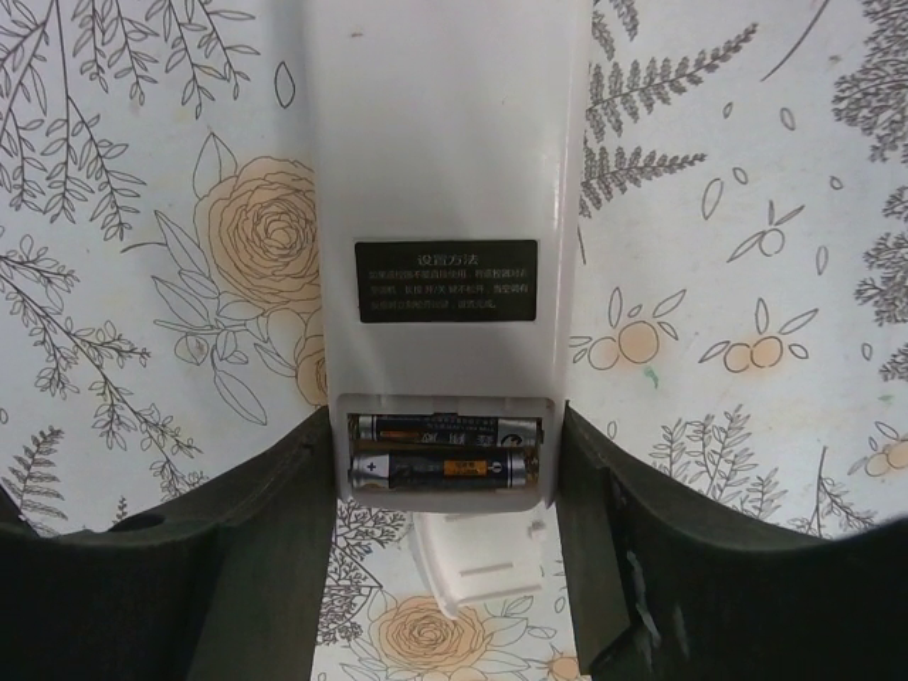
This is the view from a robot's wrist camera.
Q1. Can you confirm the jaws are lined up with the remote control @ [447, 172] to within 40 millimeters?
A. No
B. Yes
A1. A

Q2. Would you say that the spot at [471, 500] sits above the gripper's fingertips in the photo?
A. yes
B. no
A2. B

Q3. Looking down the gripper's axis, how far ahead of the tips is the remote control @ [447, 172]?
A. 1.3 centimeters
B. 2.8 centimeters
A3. A

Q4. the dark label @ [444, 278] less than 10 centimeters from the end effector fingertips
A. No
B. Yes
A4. B

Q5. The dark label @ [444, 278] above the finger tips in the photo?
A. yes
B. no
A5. A

